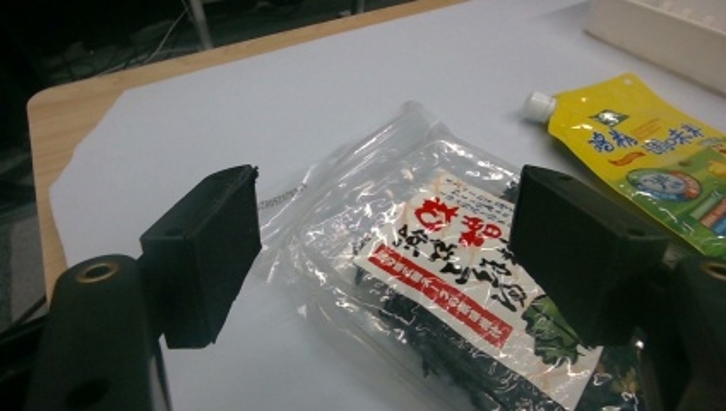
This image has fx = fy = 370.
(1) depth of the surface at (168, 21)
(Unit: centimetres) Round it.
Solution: 181 centimeters
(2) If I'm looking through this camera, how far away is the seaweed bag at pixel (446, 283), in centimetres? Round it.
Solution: 19 centimeters
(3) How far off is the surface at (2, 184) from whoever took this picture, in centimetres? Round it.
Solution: 111 centimeters
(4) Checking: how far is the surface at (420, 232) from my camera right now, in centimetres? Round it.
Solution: 22 centimeters
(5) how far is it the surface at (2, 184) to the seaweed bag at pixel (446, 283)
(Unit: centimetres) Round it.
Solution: 146 centimeters
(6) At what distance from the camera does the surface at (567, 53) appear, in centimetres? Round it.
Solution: 42 centimeters
